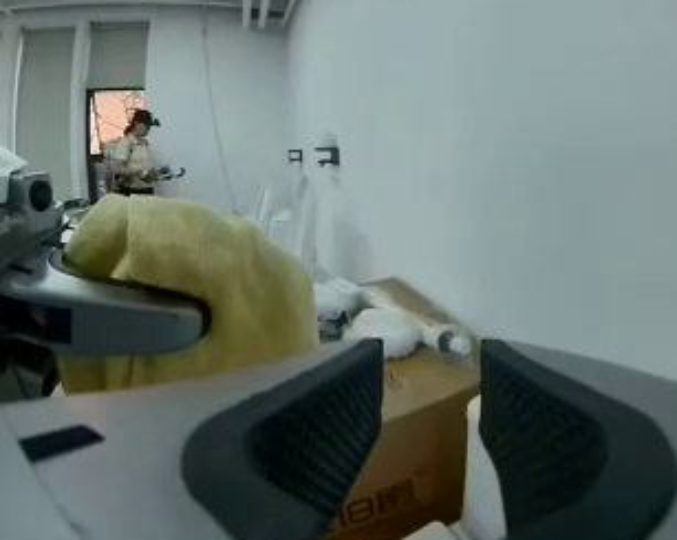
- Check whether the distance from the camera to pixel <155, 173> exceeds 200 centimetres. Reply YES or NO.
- YES
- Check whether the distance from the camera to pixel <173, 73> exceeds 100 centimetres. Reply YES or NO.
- YES
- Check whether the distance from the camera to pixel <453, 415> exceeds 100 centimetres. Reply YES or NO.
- NO
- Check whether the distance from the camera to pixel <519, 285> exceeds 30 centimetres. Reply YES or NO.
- YES
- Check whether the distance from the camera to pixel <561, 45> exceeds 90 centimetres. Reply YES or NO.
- NO
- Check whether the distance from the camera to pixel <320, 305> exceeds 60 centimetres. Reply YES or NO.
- YES
